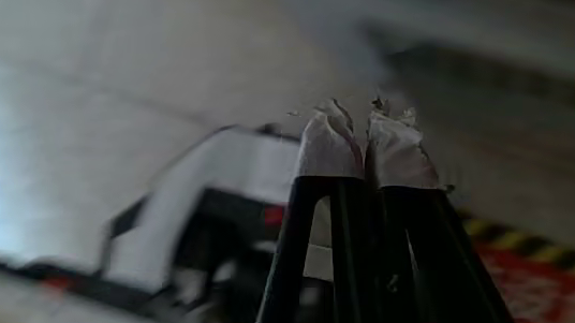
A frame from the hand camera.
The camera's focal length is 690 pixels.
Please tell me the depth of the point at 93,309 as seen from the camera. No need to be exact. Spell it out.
Forty-eight centimetres.
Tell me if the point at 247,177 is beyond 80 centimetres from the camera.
Yes.
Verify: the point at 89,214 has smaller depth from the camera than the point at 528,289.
No.
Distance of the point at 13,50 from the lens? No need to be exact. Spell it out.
One hundred fifty-eight centimetres.
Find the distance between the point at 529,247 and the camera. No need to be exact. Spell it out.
One hundred twenty centimetres.
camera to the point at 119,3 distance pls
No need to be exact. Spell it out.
One hundred forty-nine centimetres.
